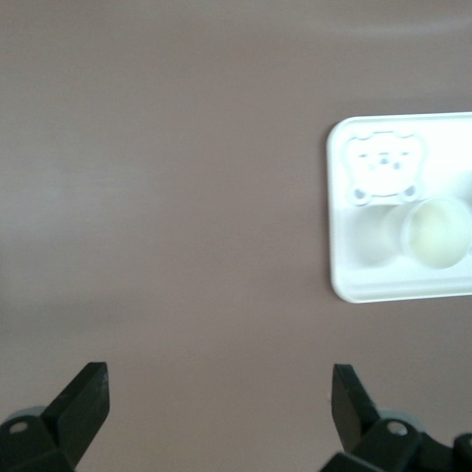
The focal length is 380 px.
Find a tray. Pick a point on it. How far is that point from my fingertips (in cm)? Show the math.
Where the fingertips would meet: at (220, 384), depth: about 16.4 cm
Tray: at (453, 154), depth: about 46.0 cm
Forward = object depth - fingertip depth = 46.0 - 16.4 = 29.6 cm
Right of the fingertips: about 26.5 cm
Down from the fingertips: about -16.6 cm
Total distance = sqrt(forward^2 + right^2 + down^2) = sqrt(29.6^2 + 26.5^2 + (-16.6)^2) = 43.1 cm
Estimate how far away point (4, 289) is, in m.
0.456
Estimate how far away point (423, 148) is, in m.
0.458
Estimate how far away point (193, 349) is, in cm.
47.2
